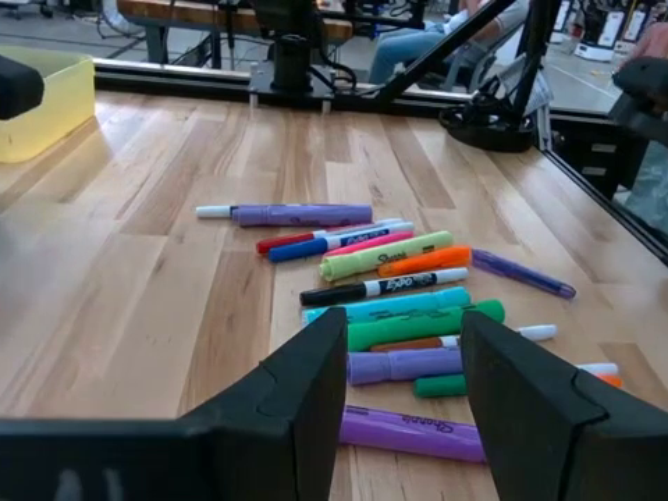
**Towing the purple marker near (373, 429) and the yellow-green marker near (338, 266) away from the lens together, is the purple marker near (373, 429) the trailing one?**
Yes

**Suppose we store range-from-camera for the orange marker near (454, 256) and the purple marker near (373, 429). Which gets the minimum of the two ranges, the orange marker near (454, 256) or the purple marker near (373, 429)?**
The purple marker

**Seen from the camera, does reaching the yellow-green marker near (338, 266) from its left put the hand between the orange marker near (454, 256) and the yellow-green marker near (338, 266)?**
No

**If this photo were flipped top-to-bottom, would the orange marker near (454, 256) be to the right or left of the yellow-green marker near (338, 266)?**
Right

